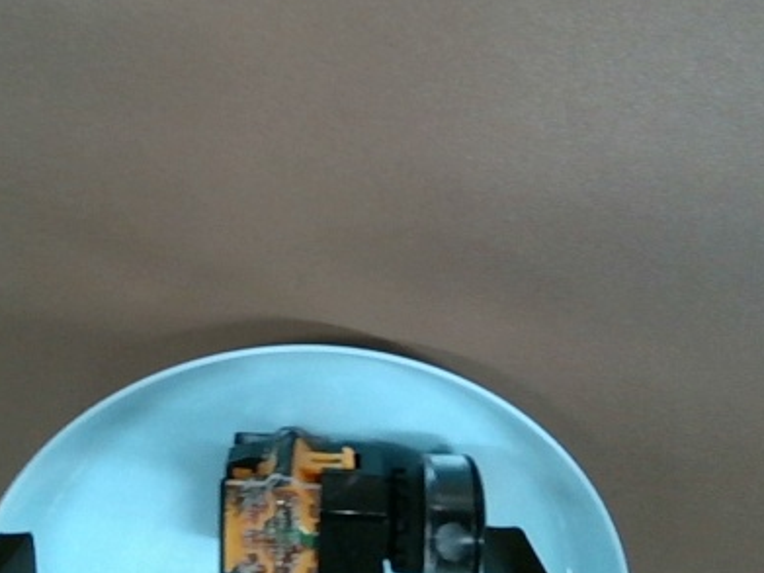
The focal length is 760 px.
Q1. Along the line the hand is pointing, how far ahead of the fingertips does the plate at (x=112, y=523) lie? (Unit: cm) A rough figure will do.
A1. 5 cm or so.

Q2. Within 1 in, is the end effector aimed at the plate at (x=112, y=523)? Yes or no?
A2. No.

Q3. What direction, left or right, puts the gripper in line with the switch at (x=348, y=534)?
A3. right

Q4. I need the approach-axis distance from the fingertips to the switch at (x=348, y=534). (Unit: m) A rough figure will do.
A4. Around 0.02 m to go.

